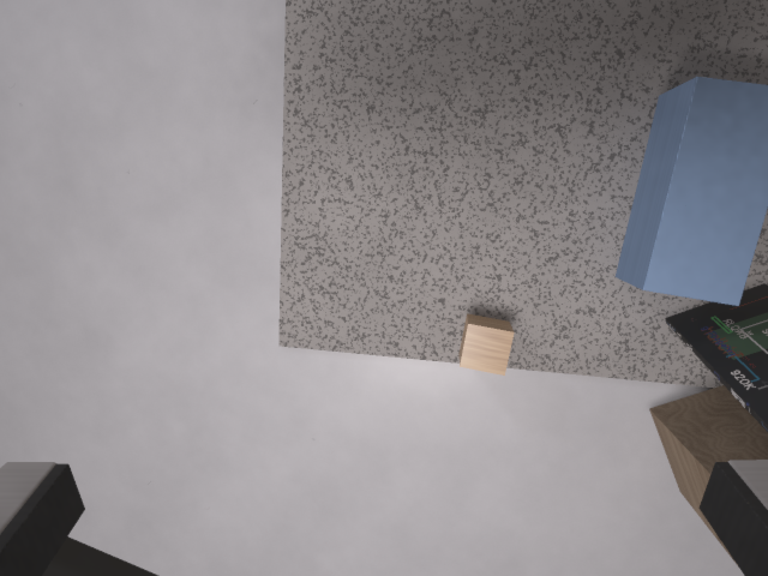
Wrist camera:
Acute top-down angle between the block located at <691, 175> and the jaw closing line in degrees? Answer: 81
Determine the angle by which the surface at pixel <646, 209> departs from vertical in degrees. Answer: 0
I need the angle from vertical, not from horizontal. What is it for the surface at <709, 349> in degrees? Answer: 20
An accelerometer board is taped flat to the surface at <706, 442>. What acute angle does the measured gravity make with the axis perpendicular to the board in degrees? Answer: 90
